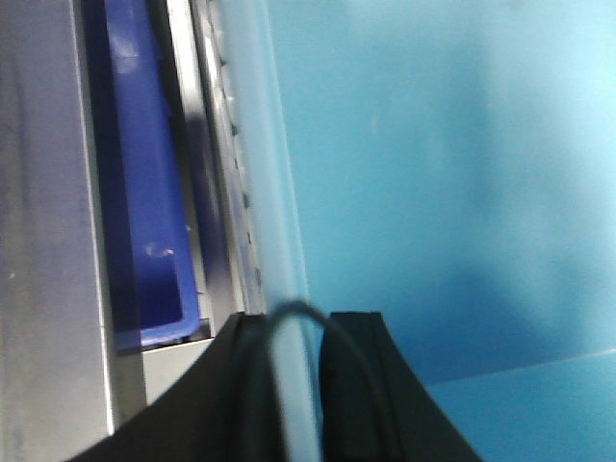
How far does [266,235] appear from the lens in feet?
0.343

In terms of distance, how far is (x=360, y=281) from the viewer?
209 millimetres

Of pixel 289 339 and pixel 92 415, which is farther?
pixel 92 415

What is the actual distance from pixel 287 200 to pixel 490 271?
13.5 cm

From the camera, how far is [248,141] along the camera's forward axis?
0.104m

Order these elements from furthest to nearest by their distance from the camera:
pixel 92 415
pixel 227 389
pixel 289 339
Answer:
pixel 92 415 > pixel 289 339 > pixel 227 389

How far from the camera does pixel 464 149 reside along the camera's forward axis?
0.690 feet

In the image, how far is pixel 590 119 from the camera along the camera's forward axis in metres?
0.208

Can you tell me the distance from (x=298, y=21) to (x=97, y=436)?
0.186 meters

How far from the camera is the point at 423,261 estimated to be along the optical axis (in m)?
0.209

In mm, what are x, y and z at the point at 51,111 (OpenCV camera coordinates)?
(-101, -41, 197)

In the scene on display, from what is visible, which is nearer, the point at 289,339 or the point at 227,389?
the point at 227,389

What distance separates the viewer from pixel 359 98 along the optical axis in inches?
8.35

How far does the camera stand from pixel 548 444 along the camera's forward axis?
176 mm

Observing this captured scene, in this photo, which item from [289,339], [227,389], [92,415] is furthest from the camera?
[92,415]

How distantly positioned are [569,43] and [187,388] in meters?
0.211

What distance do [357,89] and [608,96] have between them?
0.108 meters

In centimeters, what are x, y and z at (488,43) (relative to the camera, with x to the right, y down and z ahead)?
(8.3, -7.2, 20.8)

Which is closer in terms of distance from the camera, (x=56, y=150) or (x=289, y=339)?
(x=289, y=339)

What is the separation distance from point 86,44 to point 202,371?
7.01 inches

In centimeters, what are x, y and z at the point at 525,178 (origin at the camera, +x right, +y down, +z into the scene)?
(10.0, -1.4, 20.9)

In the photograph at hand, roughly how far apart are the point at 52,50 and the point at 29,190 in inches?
2.35

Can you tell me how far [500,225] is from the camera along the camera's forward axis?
0.684ft
